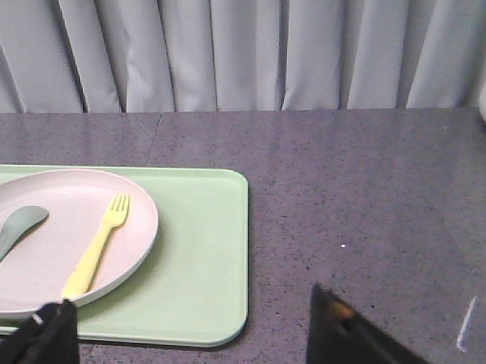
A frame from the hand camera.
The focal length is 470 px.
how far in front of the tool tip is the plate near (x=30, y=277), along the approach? about 30.0 centimeters
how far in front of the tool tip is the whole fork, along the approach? about 39.1 centimeters
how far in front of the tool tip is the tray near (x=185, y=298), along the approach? about 26.8 centimeters
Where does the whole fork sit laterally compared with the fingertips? left: 8.0 centimeters
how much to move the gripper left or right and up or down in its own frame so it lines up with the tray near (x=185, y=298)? left: 0.1 centimeters; down: 15.7 centimeters
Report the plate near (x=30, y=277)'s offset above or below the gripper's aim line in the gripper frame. down: 15.4 centimeters
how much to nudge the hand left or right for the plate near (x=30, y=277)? left: 15.0 centimeters
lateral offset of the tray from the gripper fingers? left: 0.1 centimeters
